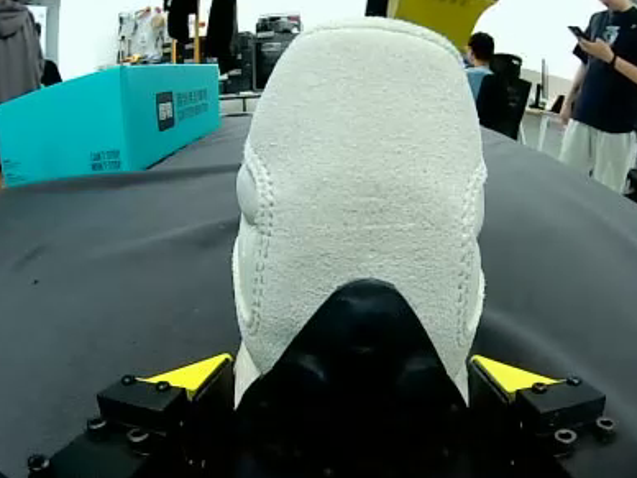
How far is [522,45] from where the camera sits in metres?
2.56

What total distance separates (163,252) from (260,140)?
17.7 centimetres

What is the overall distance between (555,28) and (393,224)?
3.98 metres

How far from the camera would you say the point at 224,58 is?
2083 millimetres

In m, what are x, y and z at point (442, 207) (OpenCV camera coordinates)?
(0.026, -0.007, 0.069)

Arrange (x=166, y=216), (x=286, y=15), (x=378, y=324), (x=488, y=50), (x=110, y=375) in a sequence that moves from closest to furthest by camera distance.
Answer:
(x=378, y=324), (x=110, y=375), (x=166, y=216), (x=488, y=50), (x=286, y=15)

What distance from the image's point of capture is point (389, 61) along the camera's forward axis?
2.77 inches

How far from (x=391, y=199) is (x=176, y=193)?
0.31 meters

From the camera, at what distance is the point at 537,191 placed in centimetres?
34.0

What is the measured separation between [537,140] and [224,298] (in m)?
3.48

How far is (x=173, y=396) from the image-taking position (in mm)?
70

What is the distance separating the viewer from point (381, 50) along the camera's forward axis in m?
0.07

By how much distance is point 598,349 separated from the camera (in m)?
0.12

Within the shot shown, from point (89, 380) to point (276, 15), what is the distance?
2.99 metres

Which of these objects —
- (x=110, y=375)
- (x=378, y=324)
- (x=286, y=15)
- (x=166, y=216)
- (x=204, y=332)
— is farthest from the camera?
(x=286, y=15)

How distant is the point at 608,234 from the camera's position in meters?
0.24

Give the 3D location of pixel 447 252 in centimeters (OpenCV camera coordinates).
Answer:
(2.7, 0.3, 7.0)

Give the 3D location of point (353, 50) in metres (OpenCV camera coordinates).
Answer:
(0.007, -0.043, 0.071)

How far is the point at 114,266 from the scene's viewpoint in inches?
8.05

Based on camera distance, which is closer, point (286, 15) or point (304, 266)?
point (304, 266)

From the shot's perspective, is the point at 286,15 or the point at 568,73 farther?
the point at 568,73

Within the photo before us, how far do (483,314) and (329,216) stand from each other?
0.13 metres

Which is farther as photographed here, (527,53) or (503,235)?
(527,53)
